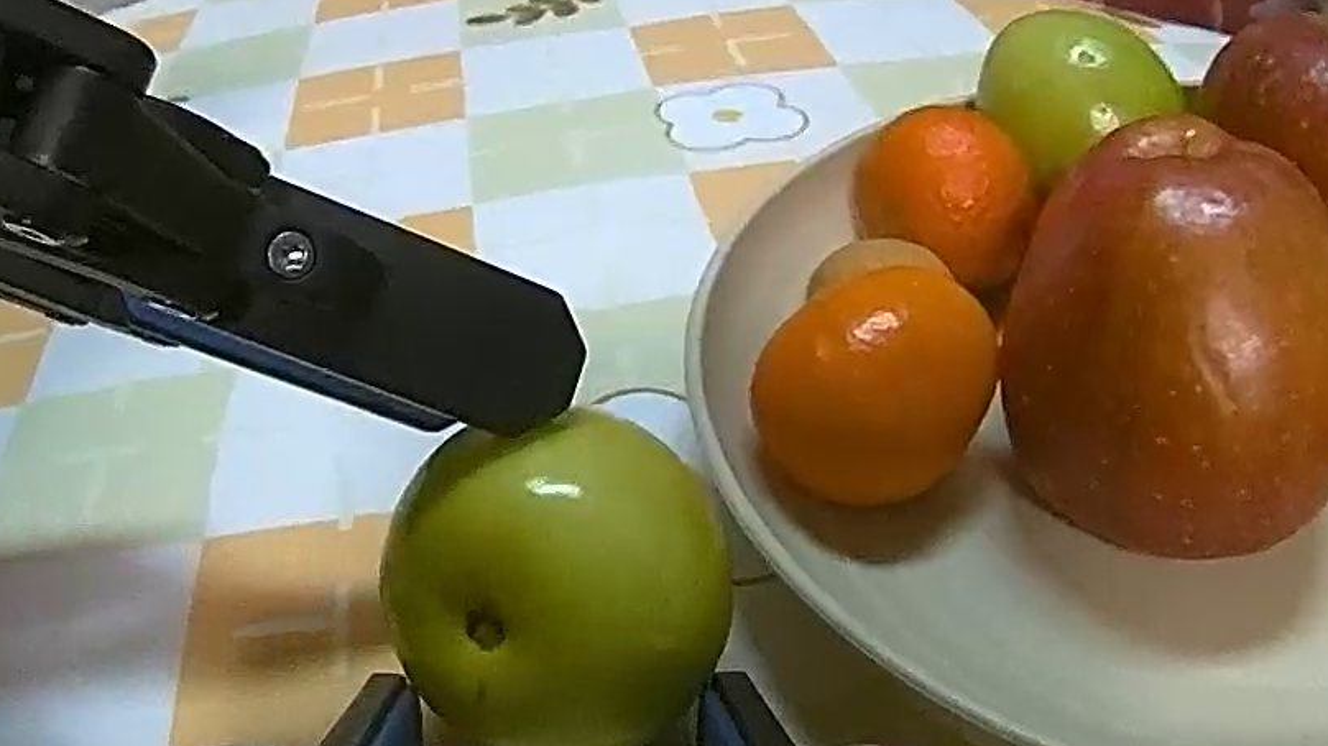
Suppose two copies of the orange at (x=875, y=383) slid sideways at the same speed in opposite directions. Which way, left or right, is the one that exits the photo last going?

Left.

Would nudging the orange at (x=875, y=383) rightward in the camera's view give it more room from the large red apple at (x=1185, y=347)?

No.

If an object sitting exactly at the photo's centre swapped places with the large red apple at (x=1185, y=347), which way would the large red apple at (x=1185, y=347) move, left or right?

Left.

